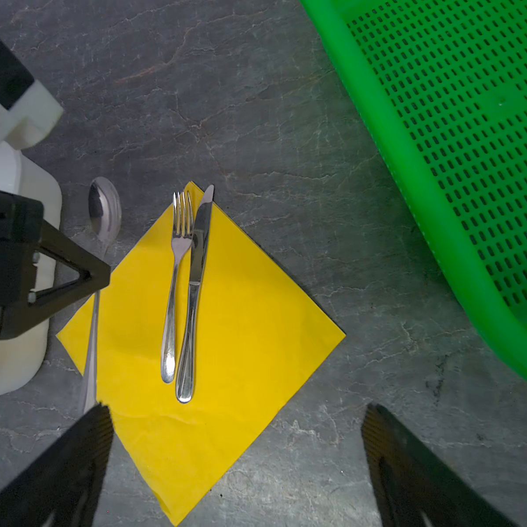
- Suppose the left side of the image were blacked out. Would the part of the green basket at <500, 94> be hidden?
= no
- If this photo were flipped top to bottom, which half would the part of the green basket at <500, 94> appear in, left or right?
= right
